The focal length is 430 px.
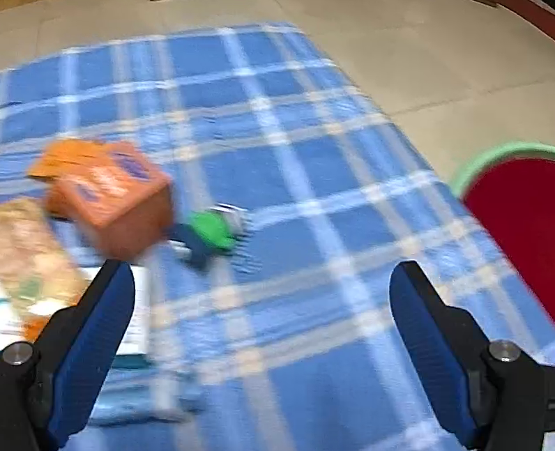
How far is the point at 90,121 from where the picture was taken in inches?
11.62

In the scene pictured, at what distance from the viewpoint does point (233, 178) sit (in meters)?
0.28

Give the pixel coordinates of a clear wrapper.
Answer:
(147,397)

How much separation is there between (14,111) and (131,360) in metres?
0.24

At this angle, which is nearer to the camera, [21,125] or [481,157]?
[21,125]

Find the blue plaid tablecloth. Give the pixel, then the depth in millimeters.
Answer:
(272, 146), 298 millimeters

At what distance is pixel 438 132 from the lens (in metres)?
1.20

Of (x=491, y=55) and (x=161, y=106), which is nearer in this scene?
(x=161, y=106)

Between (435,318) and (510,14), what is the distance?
245.0 centimetres

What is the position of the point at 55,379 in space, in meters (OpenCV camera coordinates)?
(-0.041, 0.031, 0.069)

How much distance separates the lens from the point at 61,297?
0.556 ft

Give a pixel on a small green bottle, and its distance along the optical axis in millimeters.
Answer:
(210, 233), 231 millimeters

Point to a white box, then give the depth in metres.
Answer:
(1, 324), 0.178 metres

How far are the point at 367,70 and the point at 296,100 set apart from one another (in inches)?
45.56

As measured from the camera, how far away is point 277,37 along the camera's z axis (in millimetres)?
386

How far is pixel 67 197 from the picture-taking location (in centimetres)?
20.4

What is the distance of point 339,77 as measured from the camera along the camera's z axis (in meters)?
0.36

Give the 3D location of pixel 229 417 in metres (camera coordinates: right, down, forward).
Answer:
(-0.022, 0.091, 0.188)

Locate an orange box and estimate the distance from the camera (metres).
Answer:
[116, 202], 0.201 metres

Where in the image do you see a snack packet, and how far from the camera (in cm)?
(21, 251), 18.3 cm

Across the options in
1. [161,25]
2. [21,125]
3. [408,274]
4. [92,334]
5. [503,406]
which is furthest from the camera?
[161,25]

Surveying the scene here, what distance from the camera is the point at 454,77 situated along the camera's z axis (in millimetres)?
1399

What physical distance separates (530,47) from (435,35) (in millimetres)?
545
